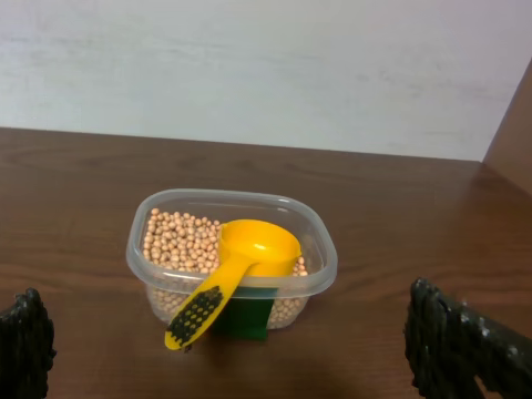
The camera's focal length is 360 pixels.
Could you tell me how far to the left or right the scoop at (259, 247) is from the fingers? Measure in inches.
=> 1.2 in right
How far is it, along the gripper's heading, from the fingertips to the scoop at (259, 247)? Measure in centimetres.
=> around 18.0 cm
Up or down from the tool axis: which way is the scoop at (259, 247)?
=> down
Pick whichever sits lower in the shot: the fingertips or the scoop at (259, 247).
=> the fingertips
